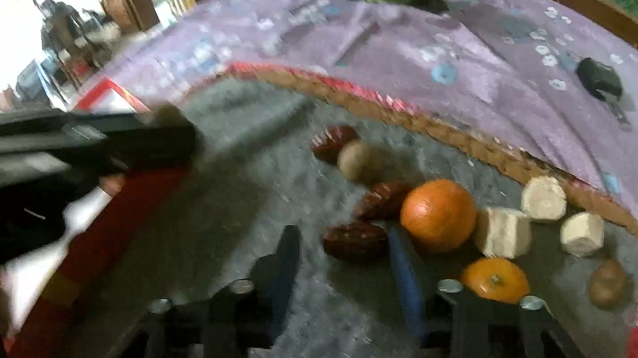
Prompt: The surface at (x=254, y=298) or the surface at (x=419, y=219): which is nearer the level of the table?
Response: the surface at (x=419, y=219)

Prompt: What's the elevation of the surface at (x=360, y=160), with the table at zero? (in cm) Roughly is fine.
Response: 2 cm

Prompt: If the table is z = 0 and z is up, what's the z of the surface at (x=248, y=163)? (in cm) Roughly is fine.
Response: 0 cm

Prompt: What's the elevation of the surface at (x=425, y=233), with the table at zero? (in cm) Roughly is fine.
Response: 2 cm

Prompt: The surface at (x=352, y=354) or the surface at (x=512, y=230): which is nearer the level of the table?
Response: the surface at (x=352, y=354)

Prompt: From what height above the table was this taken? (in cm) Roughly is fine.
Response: 13 cm

